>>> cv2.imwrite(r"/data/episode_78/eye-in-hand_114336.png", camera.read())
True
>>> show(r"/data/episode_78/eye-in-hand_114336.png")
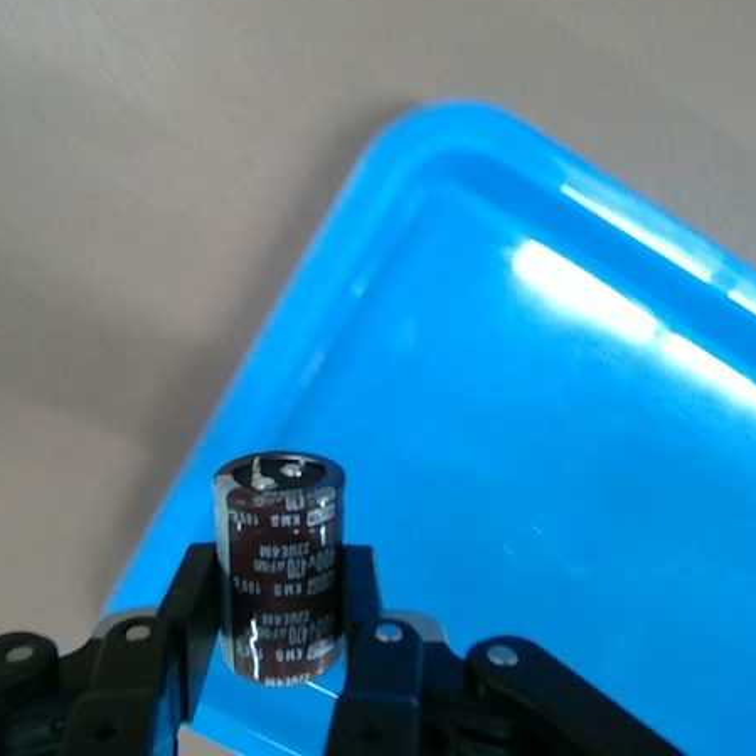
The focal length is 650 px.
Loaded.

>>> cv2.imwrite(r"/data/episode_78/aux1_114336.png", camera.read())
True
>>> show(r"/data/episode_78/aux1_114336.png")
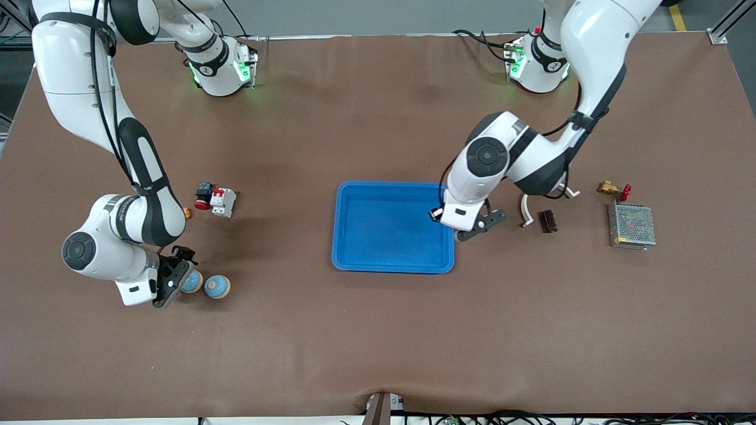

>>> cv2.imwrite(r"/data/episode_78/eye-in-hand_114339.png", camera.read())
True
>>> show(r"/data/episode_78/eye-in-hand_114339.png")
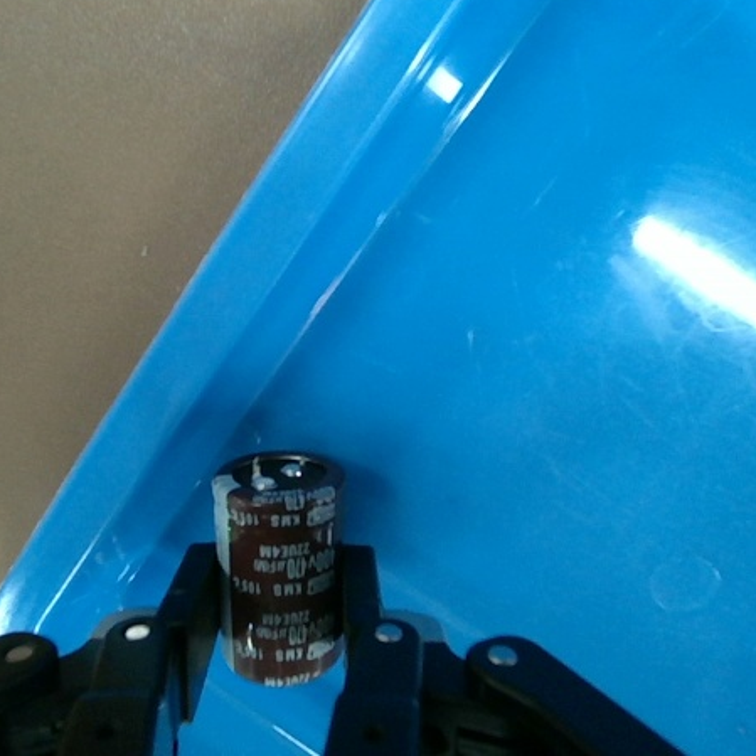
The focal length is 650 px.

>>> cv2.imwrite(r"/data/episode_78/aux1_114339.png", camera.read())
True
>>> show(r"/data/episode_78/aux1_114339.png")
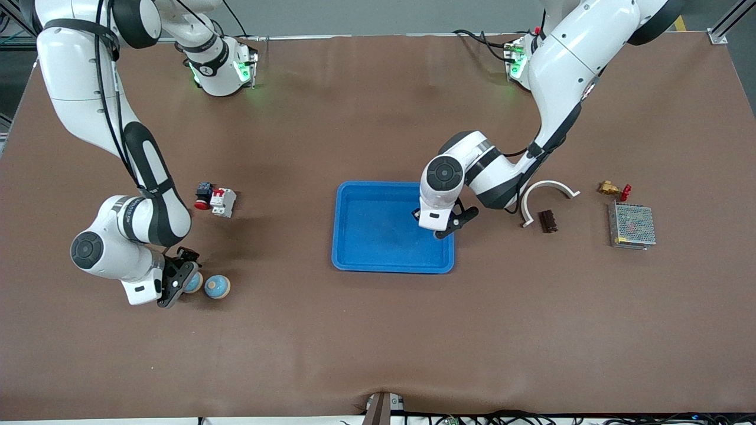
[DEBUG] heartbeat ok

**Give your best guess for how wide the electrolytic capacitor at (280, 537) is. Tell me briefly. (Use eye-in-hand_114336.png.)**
I'd say 0.027 metres.

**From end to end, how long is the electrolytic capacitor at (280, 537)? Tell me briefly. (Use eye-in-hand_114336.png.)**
I'd guess 0.052 metres.

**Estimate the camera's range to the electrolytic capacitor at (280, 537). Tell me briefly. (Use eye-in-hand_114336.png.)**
Close to 0.137 metres.

